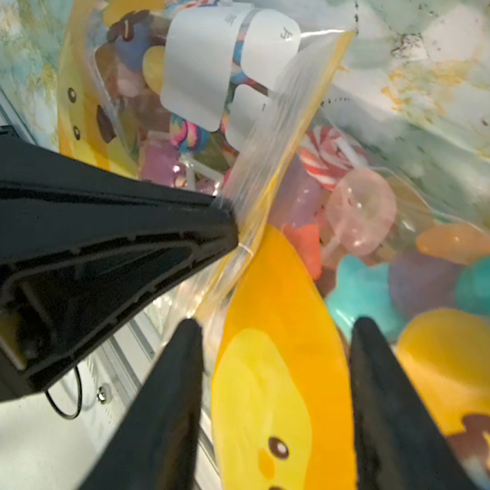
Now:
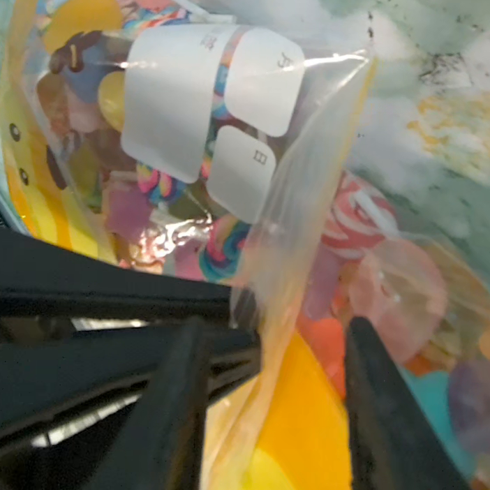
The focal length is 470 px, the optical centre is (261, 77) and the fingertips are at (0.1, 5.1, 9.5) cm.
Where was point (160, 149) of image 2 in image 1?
[190, 99]
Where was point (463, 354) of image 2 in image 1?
[404, 249]
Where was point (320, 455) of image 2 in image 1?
[294, 317]
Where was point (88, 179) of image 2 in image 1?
[129, 138]
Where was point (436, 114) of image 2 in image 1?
[402, 80]
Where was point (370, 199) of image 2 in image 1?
[349, 145]
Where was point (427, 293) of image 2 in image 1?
[381, 204]
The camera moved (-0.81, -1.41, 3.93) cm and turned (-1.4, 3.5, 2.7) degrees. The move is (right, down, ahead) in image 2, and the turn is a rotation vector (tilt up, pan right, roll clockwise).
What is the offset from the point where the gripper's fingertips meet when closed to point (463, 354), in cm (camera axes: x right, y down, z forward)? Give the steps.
Match in image 1: (404, 249)
Lens distortion: small
With the camera's turn undone = (404, 249) rotated by (1.4, -3.5, -2.7) degrees = (380, 227)
Shift in y = 227 - 354 = -127 px
Pixels from centre = 227 - 77 = 150 px
Depth = (focal length * move down - pixels from centre * move ahead) / shift = (470 * (-1.41) - 150 * 3.93) / (-127) = (-662.7 - 589.5) / (-127) = -1252.2 / (-127) = 9.9 cm
Right of the camera ≈ 4.2 cm
Down from the camera ≈ 5.4 cm
Offset = (right, down, depth) - fingertips = (4.2, 5.4, 9.9) - (0.1, 5.1, 9.5) = (4.1, 0.3, 0.4) cm
If I closed now, would that point be between the fingertips? maybe
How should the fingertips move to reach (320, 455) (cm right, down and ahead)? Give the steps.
Match in image 1: (294, 317)
Lens distortion: small
With the camera's turn undone = (294, 317) rotated by (1.4, -3.5, -2.7) degrees = (276, 301)
Shift in y = 301 - 455 = -154 px
Pixels from centre = 301 - 77 = 224 px
Depth = (focal length * move down - pixels from centre * move ahead) / shift = (470 * (-1.41) - 224 * 3.93) / (-154) = (-662.7 - 880.32) / (-154) = -1543.02 / (-154) = 10.0 cm
Right of the camera ≈ 1.2 cm
Down from the camera ≈ 7.5 cm
Offset = (right, down, depth) - fingertips = (1.2, 7.5, 10.0) - (0.1, 5.1, 9.5) = (1.1, 2.4, 0.5) cm
If I closed now, would that point be between the fingertips? no
